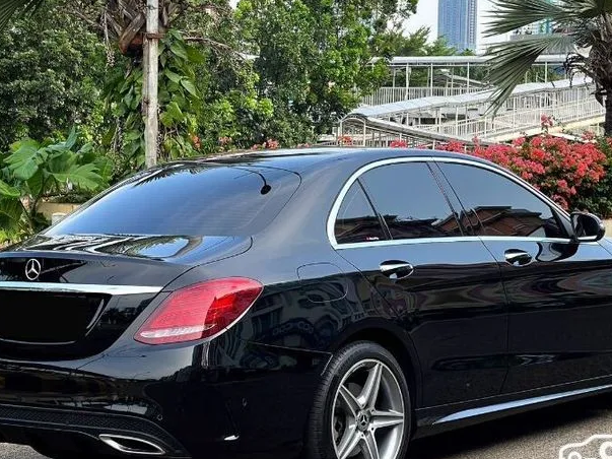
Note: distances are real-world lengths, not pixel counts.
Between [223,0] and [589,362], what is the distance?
32704mm

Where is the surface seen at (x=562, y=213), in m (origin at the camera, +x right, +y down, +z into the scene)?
(1.42, -0.09, 7.10)

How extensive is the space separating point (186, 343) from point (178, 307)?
153 millimetres

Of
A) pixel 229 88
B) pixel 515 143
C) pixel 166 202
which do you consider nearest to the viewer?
pixel 166 202

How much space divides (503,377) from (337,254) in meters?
1.28

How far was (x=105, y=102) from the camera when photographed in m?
14.6

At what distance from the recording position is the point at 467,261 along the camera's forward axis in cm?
624

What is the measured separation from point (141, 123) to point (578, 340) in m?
7.97

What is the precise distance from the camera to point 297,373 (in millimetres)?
5239

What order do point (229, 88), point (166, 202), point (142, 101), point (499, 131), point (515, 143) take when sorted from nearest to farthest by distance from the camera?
1. point (166, 202)
2. point (142, 101)
3. point (515, 143)
4. point (229, 88)
5. point (499, 131)

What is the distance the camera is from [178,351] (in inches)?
195

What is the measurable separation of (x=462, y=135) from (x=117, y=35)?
171ft

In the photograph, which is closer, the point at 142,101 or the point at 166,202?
the point at 166,202

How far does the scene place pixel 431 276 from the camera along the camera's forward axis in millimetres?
5985

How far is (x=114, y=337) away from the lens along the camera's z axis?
5.05m

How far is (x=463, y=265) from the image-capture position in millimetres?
6198

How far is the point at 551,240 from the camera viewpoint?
22.6 ft

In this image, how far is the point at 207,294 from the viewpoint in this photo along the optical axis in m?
5.06

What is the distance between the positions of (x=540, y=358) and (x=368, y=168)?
1.39 metres

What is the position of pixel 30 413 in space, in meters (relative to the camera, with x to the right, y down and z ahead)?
(-1.10, 0.74, 5.14)

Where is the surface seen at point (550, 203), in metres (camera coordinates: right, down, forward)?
(1.35, -0.14, 7.07)

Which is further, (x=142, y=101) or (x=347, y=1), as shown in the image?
(x=347, y=1)

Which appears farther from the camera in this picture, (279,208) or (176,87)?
(176,87)
